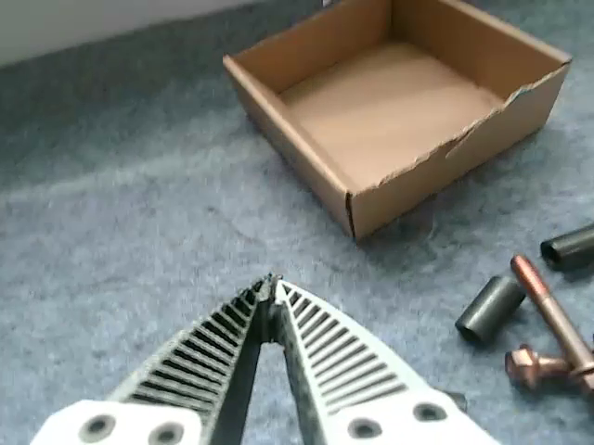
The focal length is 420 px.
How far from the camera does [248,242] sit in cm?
27.1

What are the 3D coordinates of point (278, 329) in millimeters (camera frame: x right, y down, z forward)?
(-5, 30, 119)

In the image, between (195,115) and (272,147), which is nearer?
(272,147)

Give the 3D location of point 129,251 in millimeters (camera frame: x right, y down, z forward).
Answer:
(-114, 20, 285)

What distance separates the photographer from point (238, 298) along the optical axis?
117 millimetres

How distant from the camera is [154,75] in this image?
39.7 centimetres

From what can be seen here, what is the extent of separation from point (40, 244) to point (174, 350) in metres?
0.263

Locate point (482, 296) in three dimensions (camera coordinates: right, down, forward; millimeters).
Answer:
(92, 37, 210)

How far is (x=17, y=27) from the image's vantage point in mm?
420

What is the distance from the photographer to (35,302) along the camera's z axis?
277 mm

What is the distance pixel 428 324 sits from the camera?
0.220 meters

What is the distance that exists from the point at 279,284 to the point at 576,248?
169 mm

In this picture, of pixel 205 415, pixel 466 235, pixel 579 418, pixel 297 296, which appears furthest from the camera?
pixel 466 235

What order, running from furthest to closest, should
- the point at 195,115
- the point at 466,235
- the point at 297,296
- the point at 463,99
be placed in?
the point at 195,115, the point at 463,99, the point at 466,235, the point at 297,296

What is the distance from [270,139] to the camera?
0.316 meters

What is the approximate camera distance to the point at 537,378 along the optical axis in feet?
0.611

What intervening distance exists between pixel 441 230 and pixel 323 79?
166 mm

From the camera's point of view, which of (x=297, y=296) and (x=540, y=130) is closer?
(x=297, y=296)

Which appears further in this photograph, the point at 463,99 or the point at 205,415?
the point at 463,99

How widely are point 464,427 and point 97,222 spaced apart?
294mm

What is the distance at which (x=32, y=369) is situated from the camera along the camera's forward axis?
25.0cm

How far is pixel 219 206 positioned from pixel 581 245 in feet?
0.705

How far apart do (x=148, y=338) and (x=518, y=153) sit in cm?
25.5
